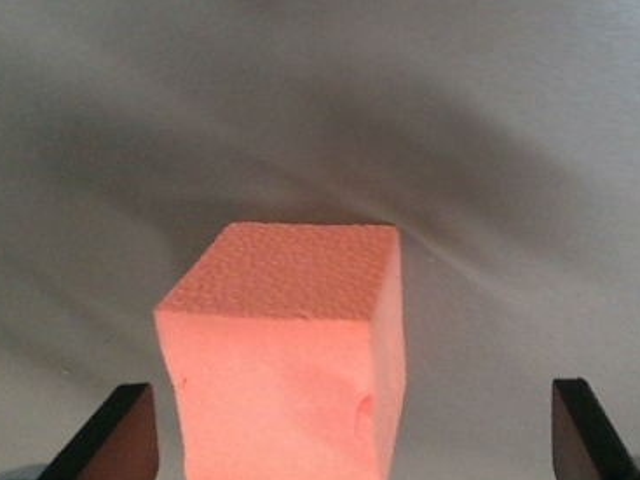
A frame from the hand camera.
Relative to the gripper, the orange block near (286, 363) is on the left.
